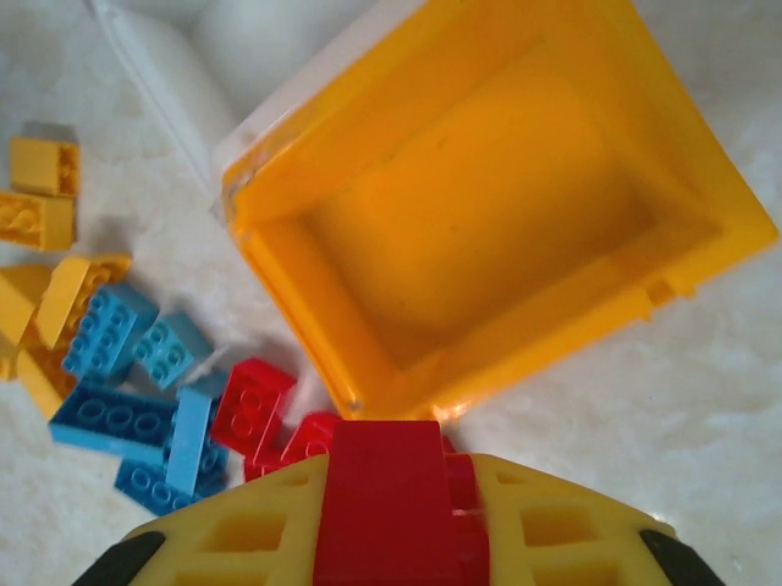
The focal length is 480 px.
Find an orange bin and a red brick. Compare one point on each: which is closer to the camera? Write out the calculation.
Orange bin: at (489, 208), depth ≈ 22.9 cm
Red brick: at (386, 482), depth ≈ 7.5 cm
Depths: 7.5 < 22.9
Closer to the camera: red brick
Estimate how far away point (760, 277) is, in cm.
20.5
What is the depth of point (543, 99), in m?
0.216
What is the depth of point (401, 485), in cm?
7.5
